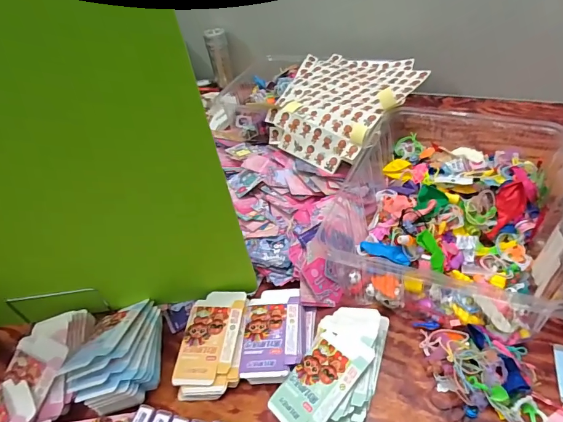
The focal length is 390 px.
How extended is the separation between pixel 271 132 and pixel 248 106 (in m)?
0.111

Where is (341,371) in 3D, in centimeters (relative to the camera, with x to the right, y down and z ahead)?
(8.3, 22.0, 52.5)

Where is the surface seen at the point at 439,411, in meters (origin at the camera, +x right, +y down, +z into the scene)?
(0.209, 0.266, 0.499)

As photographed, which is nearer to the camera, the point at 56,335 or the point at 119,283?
the point at 56,335

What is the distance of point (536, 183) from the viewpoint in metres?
0.663

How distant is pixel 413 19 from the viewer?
190.9 centimetres

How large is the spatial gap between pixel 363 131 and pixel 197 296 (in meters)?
0.466

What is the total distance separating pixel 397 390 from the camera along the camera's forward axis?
0.526 metres

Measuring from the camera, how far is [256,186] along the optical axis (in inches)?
32.13

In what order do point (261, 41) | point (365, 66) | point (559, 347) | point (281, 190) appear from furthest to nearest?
point (261, 41) → point (365, 66) → point (281, 190) → point (559, 347)

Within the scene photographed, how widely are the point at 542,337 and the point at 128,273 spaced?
26.60 inches

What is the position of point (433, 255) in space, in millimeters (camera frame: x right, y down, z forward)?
(244, 71, 603)

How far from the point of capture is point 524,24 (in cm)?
159.8

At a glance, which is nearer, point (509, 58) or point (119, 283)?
point (119, 283)

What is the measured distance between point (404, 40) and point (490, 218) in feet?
5.323

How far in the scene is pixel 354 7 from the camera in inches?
76.91

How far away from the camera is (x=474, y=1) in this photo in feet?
5.637

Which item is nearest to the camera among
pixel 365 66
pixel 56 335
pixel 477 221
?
pixel 56 335

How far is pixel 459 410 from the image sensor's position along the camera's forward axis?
49.6cm

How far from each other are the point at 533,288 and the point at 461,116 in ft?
1.215

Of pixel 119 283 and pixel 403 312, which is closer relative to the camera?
pixel 403 312

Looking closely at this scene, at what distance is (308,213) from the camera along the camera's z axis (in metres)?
0.763

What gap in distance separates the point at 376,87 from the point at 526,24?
3.796 feet
